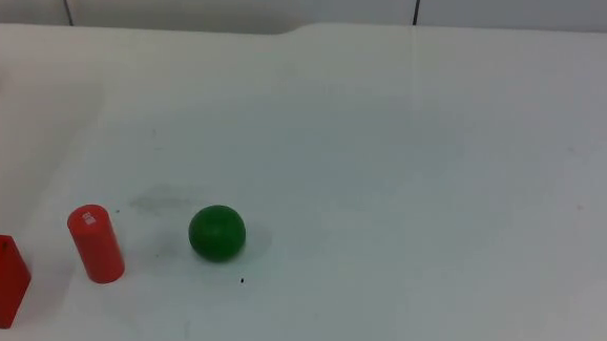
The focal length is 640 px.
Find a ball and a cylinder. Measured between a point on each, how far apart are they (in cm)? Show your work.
Ball: at (217, 231), depth ~ 48.7 cm
Cylinder: at (96, 243), depth ~ 46.4 cm
Gap in the image plane ~ 8.7 cm
Depth gap = 48.7 - 46.4 = 2.3 cm
Distance = sqrt(gap in the image plane**2 + depth gap**2) = sqrt(8.7**2 + 2.3**2) = 9.0 cm
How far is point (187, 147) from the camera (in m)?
0.60
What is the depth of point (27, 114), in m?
0.64
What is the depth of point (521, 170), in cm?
56.9
